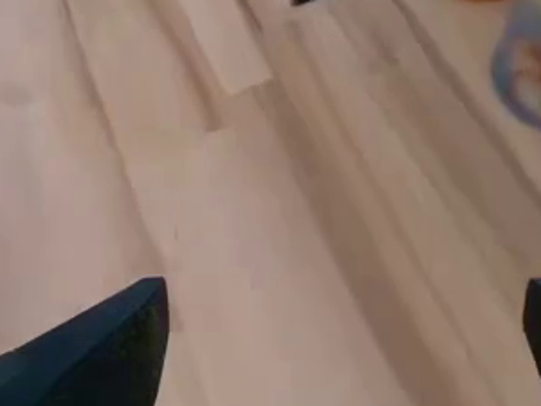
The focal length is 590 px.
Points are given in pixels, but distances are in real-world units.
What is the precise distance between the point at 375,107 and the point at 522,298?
0.580ft

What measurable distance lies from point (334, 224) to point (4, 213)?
24.2cm

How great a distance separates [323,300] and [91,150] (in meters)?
0.215

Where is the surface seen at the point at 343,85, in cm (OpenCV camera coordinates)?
(5.8, -9.3, 46.3)

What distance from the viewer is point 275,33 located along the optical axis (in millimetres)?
494

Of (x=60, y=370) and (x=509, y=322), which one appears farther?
(x=509, y=322)

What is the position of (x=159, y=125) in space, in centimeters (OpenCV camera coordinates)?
(-8.6, -6.0, 46.3)

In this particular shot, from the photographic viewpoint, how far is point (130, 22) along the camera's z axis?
0.516 meters

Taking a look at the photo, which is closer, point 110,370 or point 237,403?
point 110,370

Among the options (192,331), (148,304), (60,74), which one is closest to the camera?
(148,304)

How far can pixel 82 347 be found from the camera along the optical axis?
0.077 meters

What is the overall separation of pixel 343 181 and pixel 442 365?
0.472 ft

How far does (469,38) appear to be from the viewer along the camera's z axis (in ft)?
0.943

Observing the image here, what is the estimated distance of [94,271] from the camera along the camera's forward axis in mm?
413

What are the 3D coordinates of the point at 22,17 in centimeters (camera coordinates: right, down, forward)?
(-21.9, -16.5, 53.1)

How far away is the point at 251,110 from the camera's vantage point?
0.461 m

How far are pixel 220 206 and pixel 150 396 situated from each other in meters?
0.329

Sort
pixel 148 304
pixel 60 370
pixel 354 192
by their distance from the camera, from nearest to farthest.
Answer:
1. pixel 60 370
2. pixel 148 304
3. pixel 354 192

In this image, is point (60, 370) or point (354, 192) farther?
point (354, 192)

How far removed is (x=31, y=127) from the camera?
0.475 meters

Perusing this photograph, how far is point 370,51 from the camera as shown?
47.6 cm

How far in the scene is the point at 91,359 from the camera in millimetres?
76

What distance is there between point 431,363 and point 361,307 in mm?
56
